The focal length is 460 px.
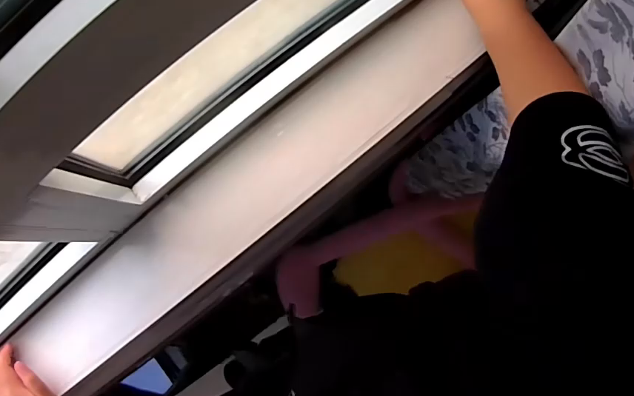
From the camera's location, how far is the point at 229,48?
1.807 feet

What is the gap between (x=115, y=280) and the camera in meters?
0.518

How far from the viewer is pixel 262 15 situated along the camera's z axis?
547 millimetres

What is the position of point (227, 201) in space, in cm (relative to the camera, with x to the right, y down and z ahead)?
(-10.3, 0.5, 52.1)

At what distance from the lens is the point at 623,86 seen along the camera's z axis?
0.300 meters

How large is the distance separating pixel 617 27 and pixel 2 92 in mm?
417

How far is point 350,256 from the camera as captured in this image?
139.0 centimetres

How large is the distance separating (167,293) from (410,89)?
38.0 centimetres

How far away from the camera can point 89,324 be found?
512 mm

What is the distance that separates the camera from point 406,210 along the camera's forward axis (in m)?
1.370

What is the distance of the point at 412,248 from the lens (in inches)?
53.66

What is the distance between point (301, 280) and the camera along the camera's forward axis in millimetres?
1326

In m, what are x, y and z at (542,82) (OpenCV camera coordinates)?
(0.204, -0.101, 0.365)

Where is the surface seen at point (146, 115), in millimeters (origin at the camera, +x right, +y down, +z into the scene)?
(-216, -100, 538)
